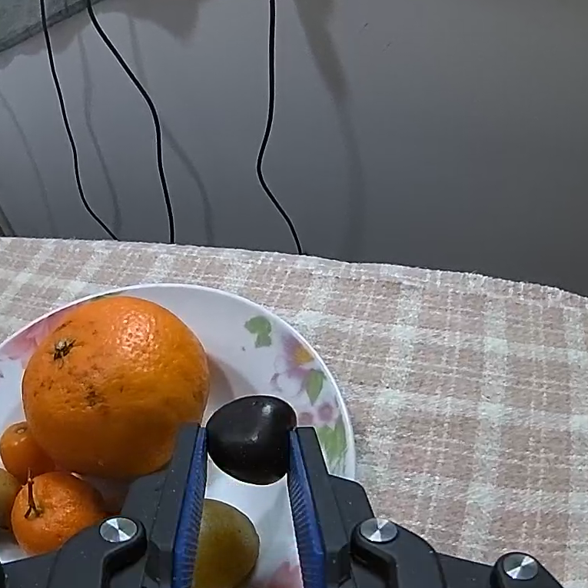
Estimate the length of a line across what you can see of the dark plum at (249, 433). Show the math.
Real span: about 2.3 cm
Edge pixels: (242, 482), (256, 395)
Apparent span = sqrt((256 - 242)^2 + (482 - 395)^2) = 88 px
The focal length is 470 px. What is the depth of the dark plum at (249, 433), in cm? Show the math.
Distance = focal length * real span / apparent span = 470 * 2.3 / 88 = 12.3 cm
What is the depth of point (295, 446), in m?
0.11
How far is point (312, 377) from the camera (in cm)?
17.2
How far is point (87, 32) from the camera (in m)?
0.37
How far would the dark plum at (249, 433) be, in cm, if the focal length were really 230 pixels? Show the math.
Distance = focal length * real span / apparent span = 230 * 2.3 / 88 = 6.0 cm
